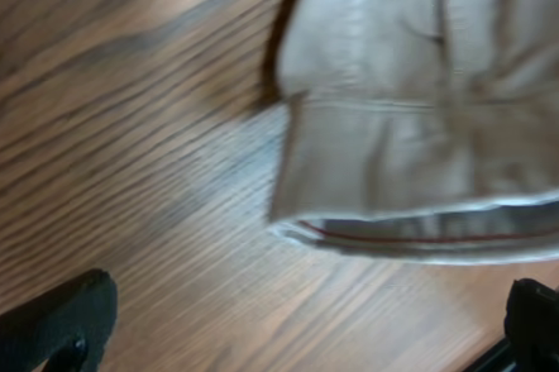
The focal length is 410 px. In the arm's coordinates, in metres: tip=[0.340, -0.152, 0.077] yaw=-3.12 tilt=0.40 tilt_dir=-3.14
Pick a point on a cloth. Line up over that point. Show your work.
Cloth: at (498, 60)
Going straight down, the gripper lands at: (229, 142)
Error right in the image ≈ 0.117 m
Error up in the image ≈ 0.027 m
Image right, in the arm's axes = (cos(yaw), sin(yaw)) = (cos(-3.12), sin(-3.12)) = (-1.000, -0.022)
Image up, in the arm's axes = (-sin(yaw), cos(yaw)) = (0.022, -1.000)
Move = error right · image right + error up · image up = 0.117 · (-1.000, -0.022) + 0.027 · (0.022, -1.000) = (-0.116, -0.030) m
New position = tip + move = (0.340, -0.152) + (-0.116, -0.030) = (0.224, -0.182) m
Length of the move = √((-0.116)² + (-0.030)²) = 0.120 m
Lined up before the move (within 0.02 m)? 0.120 ≥ 0.02, so no
